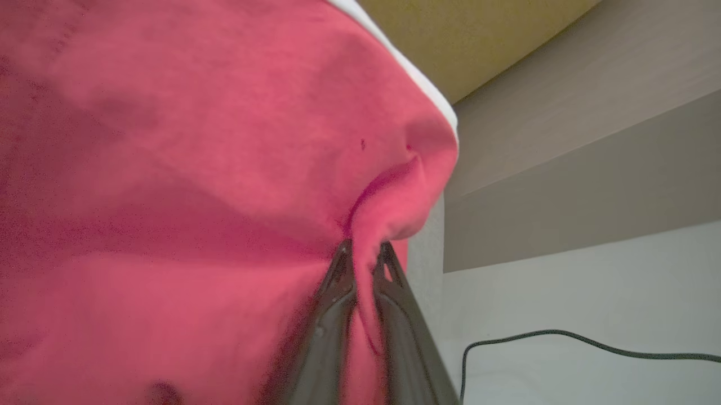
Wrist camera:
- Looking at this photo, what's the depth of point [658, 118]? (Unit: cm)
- About 23.6 centimeters.
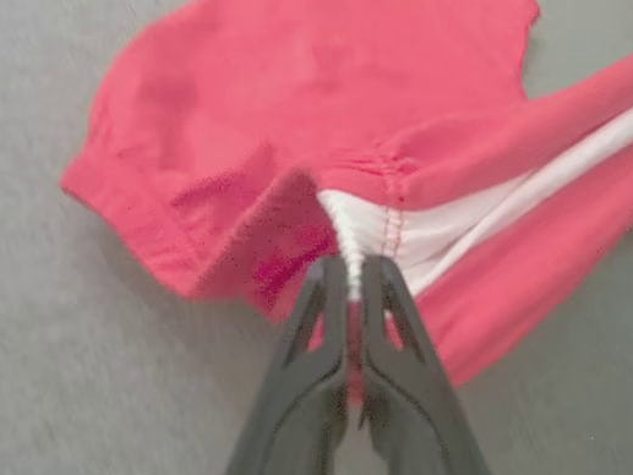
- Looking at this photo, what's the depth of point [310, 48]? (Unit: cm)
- About 29.4 centimeters.
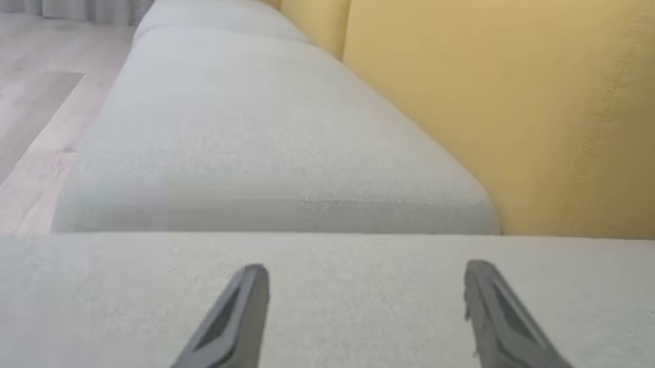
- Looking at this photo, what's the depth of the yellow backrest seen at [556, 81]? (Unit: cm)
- About 64.8 centimeters.
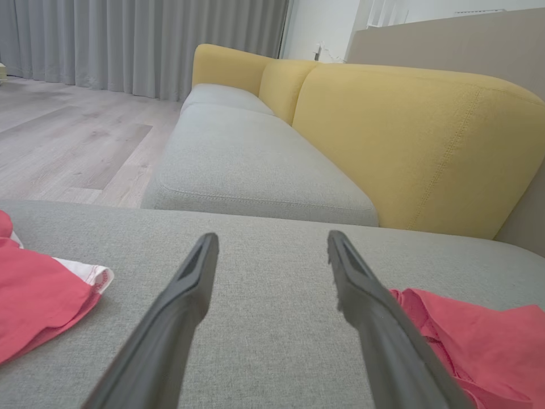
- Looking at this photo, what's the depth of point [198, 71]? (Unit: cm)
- About 260.9 centimeters.
